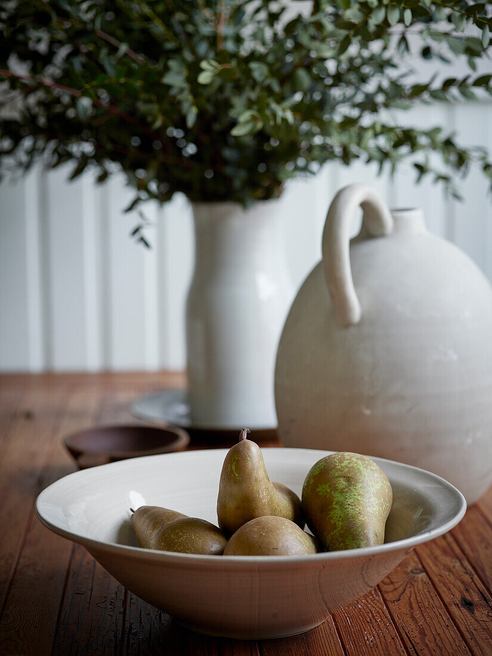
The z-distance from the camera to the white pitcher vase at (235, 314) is 133.8 centimetres.
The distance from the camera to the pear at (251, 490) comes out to 80.4 centimetres.
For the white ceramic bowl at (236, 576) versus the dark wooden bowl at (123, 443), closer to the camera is the white ceramic bowl.
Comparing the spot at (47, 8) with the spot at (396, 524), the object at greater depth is the spot at (47, 8).
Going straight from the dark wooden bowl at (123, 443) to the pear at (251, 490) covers 46.3 centimetres.
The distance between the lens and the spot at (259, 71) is 110.8 centimetres.
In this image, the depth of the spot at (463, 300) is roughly 103.4 centimetres.
